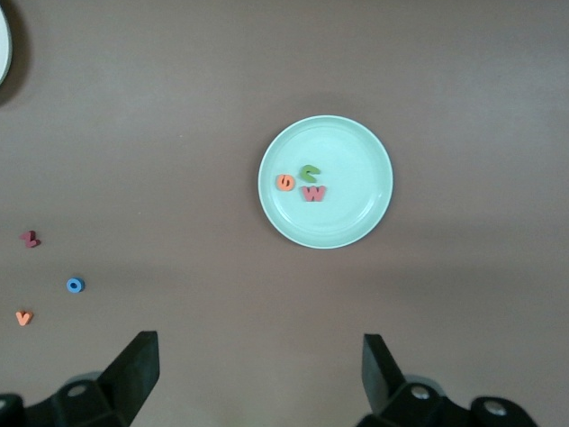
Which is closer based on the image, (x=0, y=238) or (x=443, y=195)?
(x=443, y=195)

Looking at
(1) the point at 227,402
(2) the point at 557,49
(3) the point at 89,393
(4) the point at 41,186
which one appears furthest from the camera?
(1) the point at 227,402

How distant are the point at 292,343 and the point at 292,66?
0.446 metres

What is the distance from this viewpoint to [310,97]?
1.698 feet

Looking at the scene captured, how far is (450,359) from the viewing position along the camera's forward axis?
1.923ft

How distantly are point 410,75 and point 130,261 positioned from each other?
52.6cm

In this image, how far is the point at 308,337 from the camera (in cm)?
58.9

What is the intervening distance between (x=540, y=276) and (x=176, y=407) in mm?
662

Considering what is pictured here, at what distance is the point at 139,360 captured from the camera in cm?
12.9

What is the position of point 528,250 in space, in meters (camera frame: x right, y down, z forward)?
(0.388, 0.059, 0.547)

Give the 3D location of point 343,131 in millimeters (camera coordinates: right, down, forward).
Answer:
(87, -122, 516)

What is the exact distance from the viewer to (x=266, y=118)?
1.723 ft

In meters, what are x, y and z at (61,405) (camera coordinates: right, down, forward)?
(-0.064, 0.055, 0.100)

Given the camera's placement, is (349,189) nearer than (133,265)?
Yes

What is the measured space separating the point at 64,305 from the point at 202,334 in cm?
24.2

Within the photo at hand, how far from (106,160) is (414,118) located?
47.7cm

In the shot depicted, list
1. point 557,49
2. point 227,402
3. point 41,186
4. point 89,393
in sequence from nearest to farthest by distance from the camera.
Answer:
1. point 89,393
2. point 557,49
3. point 41,186
4. point 227,402

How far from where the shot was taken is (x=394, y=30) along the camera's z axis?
1.623 feet

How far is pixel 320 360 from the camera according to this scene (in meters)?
0.596

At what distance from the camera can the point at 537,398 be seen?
59.1cm

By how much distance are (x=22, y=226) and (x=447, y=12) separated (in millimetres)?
734

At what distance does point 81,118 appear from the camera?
0.534 meters
